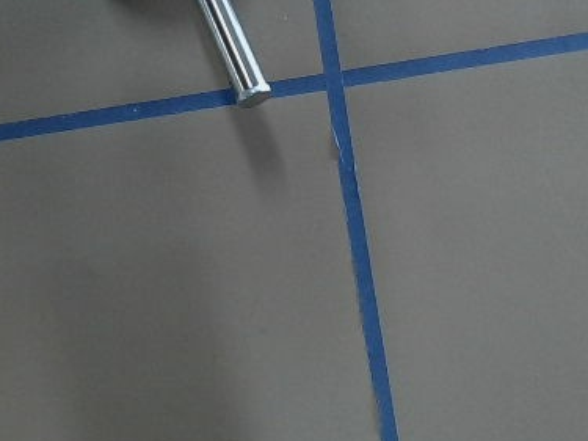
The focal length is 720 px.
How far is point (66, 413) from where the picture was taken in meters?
0.42

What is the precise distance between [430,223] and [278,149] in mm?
98

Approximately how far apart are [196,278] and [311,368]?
8.3 centimetres

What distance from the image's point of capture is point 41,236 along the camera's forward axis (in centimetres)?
42.3

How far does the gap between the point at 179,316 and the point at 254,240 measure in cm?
6.1

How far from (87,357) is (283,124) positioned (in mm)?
176

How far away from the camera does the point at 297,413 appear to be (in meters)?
0.42

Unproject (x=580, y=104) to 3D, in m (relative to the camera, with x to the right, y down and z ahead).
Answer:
(0.166, -0.067, 0.419)

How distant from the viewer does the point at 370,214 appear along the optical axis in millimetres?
419

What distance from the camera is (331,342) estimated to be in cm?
41.8

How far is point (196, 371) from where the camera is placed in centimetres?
41.9

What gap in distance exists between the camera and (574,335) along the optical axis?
41.5 cm

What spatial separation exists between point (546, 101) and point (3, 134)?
0.32 m

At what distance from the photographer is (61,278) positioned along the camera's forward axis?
0.42m

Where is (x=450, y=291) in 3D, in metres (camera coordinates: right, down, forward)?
(0.090, 0.040, 0.417)

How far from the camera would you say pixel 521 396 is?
41.4cm

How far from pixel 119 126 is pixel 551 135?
251mm

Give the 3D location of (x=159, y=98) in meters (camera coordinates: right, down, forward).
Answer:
(-0.079, -0.072, 0.424)
